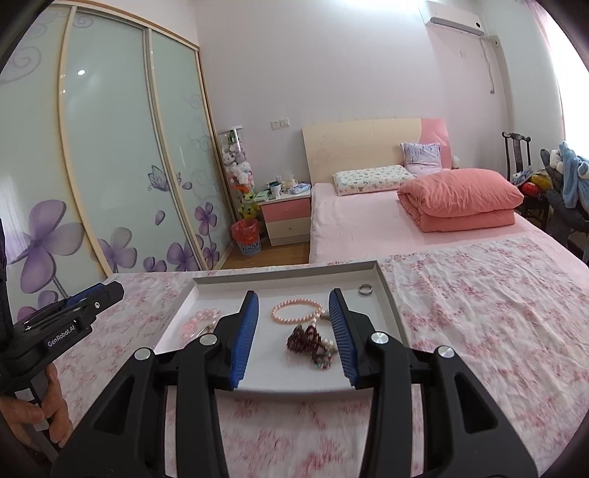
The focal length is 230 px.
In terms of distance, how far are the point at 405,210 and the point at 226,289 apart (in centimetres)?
125.9

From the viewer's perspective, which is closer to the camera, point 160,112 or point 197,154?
point 160,112

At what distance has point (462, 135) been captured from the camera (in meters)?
1.770

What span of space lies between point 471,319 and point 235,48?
2628 mm

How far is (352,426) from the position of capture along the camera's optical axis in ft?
0.505

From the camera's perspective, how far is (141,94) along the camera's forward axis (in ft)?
3.425

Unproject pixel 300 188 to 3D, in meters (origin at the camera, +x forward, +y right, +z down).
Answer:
(2.004, 0.059, -0.450)

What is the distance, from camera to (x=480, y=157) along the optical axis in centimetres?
182.3

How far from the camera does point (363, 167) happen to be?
79.28 inches

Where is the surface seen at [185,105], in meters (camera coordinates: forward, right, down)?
(1.556, -0.940, -1.156)

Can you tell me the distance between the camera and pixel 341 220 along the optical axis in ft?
4.423

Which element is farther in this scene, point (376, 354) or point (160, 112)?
point (160, 112)

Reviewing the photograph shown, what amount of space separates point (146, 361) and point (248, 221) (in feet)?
6.976

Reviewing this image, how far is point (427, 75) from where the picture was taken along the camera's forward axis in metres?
1.561

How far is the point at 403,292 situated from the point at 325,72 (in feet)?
7.171

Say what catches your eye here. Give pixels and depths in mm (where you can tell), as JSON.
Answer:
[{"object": "tray", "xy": [390, 305], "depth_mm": 263}, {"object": "nightstand", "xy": [287, 217], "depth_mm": 2021}, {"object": "dark red bead bracelet", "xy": [306, 340]}, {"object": "salmon pearl bracelet", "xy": [298, 311]}, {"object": "pink bed", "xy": [368, 228], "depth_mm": 1182}, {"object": "silver ring", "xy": [365, 289]}]

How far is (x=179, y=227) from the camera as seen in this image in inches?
59.52

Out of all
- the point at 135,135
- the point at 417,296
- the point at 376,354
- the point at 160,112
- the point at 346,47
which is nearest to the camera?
the point at 376,354
